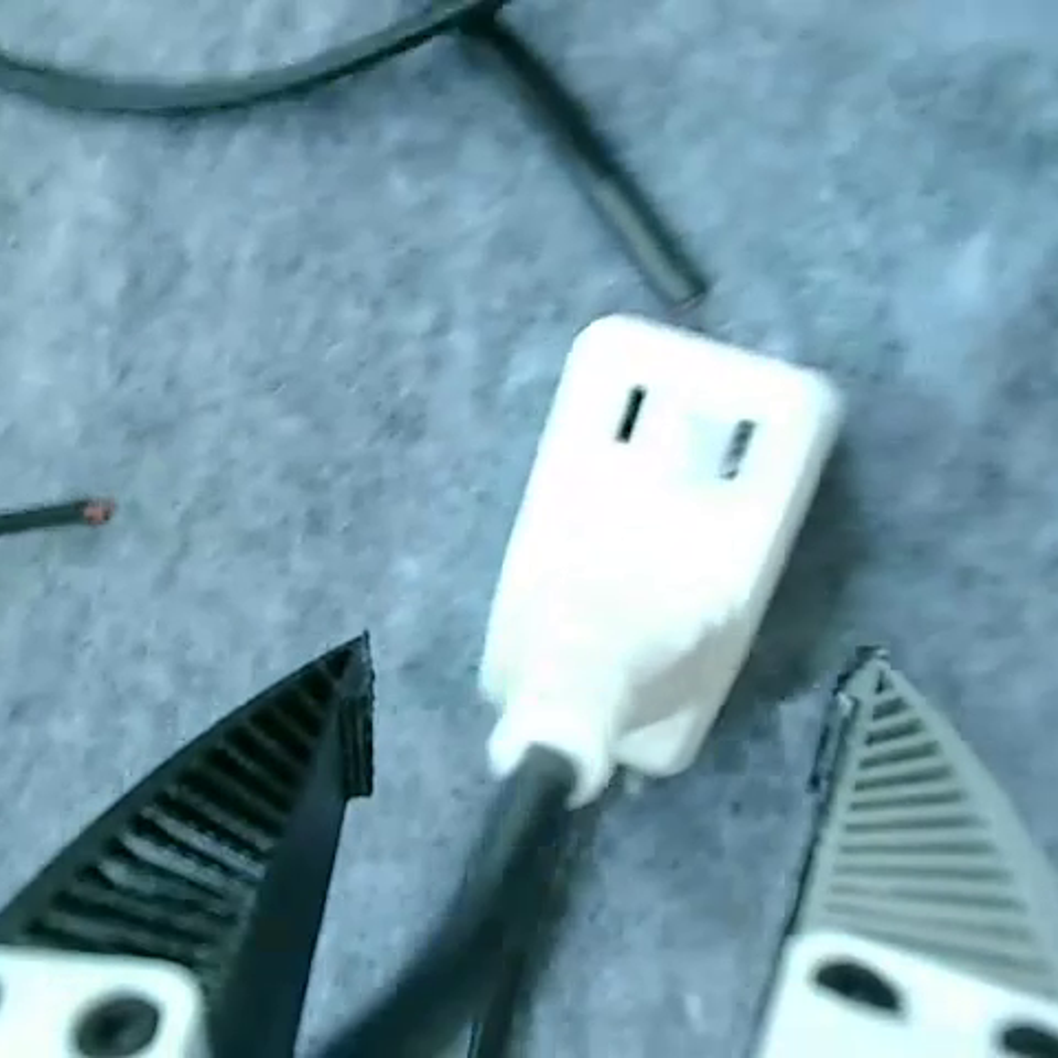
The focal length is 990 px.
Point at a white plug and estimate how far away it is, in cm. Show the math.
Location: (684, 446)
Endpoints: (580, 773), (718, 345)
Apparent size = sqrt((718 - 580)**2 + (773 - 345)**2) = 450 px
Actual size ~ 5.0 cm
Distance from the camera = focal length * actual size / apparent size = 990 * 5.0 / 450 = 11.0 cm
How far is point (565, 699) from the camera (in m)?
0.11
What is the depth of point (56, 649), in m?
0.16
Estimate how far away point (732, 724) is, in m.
0.13
